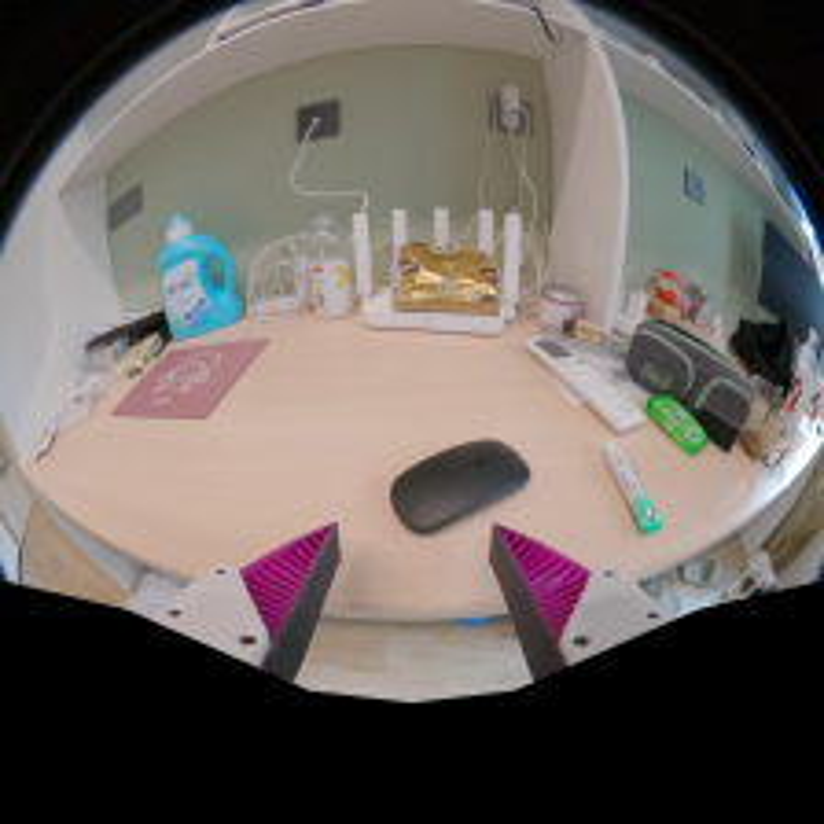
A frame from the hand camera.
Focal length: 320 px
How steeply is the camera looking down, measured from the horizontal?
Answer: 38 deg
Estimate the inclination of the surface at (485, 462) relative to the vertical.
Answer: 83 deg
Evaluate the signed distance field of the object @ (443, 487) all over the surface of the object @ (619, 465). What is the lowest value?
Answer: 0.085 m
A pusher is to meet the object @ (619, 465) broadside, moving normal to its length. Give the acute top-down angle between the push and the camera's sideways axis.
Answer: 4 deg
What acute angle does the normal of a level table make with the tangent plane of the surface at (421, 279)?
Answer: 38 deg
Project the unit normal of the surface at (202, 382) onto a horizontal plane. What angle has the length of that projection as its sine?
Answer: 0 deg
